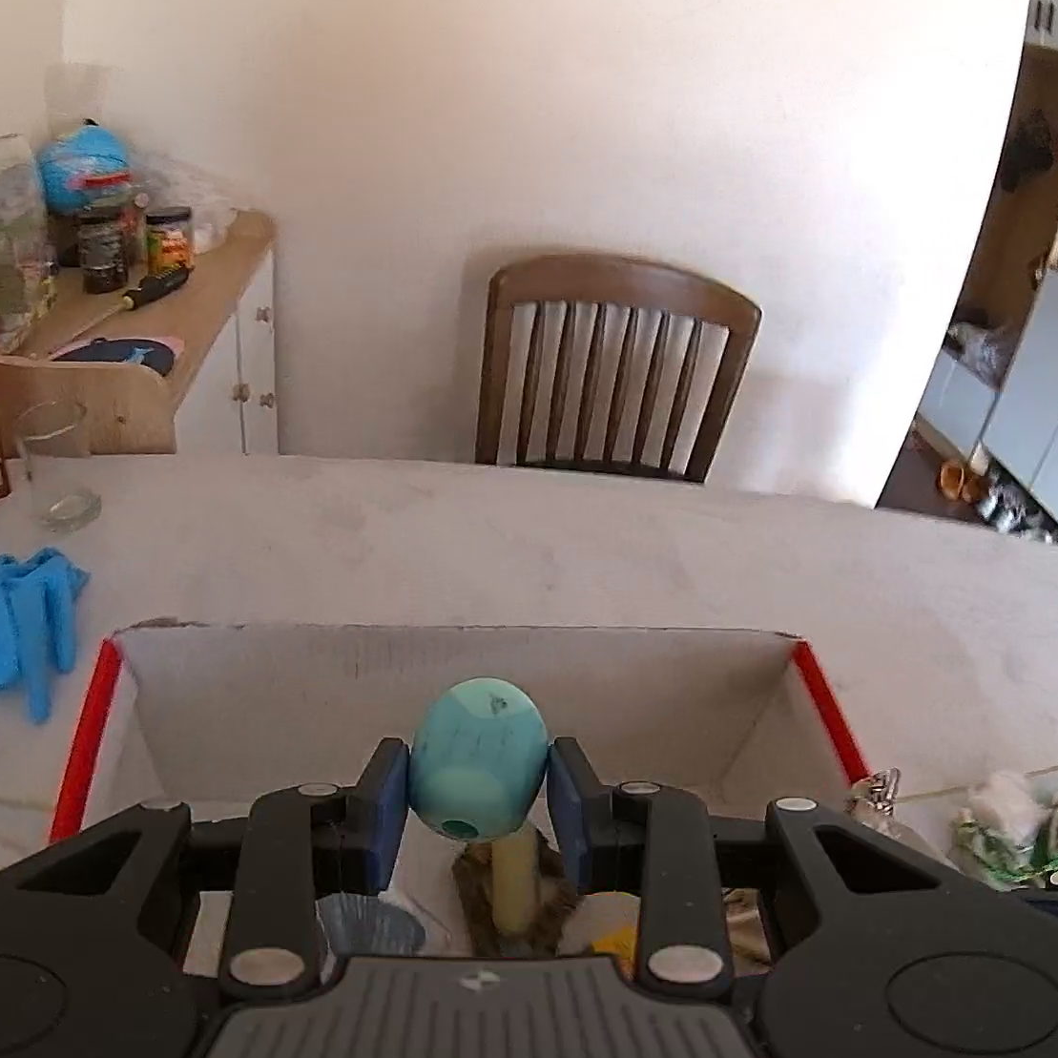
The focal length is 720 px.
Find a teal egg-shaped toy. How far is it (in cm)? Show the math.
Position in the image: (482, 743)
Edge pixels: (462, 839), (494, 678)
Size in pixels = sqrt((494 - 462)^2 + (839 - 678)^2) = 164 px
Physical size: about 3.4 cm
Distance = focal length * physical size / size in pixels = 720 * 3.4 / 164 = 14.9 cm
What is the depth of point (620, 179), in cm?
96.4
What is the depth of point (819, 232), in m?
1.030
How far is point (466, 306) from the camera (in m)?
1.085
